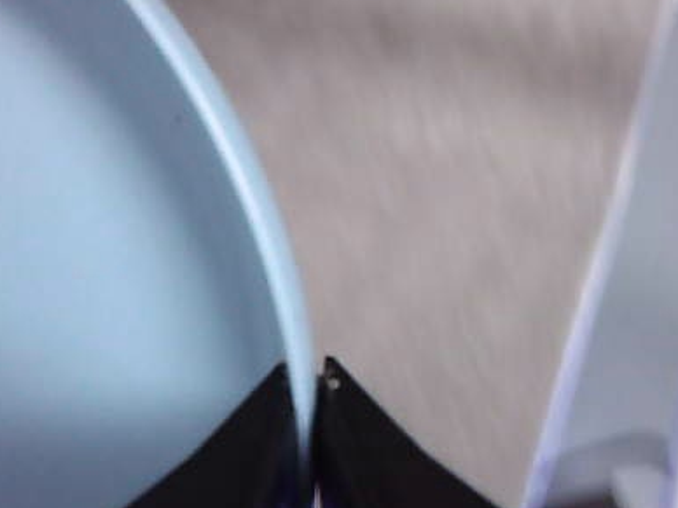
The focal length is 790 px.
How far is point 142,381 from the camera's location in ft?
0.492

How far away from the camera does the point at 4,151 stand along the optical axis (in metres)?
0.147

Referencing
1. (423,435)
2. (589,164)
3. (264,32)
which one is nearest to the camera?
(423,435)

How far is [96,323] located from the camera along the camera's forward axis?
15.1 cm

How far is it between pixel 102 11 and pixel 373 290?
27.7cm

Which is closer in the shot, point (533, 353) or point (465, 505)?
point (465, 505)

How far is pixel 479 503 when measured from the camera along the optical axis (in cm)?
8.7

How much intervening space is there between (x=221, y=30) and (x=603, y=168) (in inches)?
9.87

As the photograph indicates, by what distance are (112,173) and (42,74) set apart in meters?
0.022

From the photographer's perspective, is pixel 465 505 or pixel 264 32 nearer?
pixel 465 505

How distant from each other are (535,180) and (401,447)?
0.360 m

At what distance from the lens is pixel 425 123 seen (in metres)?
0.464

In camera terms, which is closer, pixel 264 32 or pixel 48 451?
pixel 48 451

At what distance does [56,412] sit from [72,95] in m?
0.064

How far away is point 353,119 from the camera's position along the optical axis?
46.3 cm

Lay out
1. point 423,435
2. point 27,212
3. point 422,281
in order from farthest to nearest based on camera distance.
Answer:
point 422,281 > point 423,435 > point 27,212

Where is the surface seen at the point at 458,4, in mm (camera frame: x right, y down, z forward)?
(81, -169, 533)

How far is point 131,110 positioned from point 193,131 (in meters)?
0.017

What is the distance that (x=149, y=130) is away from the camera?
0.133 meters

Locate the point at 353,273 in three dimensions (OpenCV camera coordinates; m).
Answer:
(0.007, 0.010, 0.397)

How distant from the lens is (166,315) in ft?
0.476

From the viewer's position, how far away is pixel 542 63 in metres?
0.501

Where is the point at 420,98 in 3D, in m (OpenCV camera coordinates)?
(0.049, -0.094, 0.476)
